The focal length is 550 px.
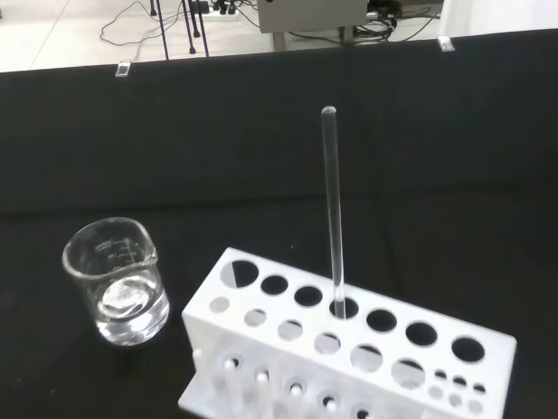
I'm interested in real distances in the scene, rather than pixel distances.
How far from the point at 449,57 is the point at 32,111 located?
0.609m

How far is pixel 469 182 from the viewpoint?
622 mm

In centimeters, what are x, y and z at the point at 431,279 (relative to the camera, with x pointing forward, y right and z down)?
(52.8, 14.6, 6.7)

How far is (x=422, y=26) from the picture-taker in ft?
8.051

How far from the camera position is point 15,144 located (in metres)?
0.735

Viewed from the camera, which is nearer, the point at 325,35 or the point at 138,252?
the point at 138,252

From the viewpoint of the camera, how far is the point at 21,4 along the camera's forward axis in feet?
9.484

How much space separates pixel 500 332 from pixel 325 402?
16.6 cm

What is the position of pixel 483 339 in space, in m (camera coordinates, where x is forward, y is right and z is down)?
(0.378, 0.139, 0.089)

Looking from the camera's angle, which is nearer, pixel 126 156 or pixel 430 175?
pixel 430 175

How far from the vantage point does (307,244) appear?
0.571 meters

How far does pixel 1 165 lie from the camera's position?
2.312ft

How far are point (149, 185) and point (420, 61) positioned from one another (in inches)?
17.44

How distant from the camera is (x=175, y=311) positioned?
1.708 ft

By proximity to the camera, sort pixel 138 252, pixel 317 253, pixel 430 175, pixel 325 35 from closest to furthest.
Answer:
pixel 138 252 → pixel 317 253 → pixel 430 175 → pixel 325 35

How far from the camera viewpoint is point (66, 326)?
519 mm

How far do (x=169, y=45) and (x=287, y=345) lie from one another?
2267mm

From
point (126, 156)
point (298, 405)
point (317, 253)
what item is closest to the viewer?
point (298, 405)

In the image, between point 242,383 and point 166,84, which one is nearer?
point 242,383

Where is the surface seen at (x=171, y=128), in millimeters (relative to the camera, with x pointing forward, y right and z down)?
(738, -143, -107)

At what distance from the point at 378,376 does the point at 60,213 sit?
42.6 cm

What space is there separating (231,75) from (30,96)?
0.296 metres

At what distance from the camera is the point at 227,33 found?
253.1 cm
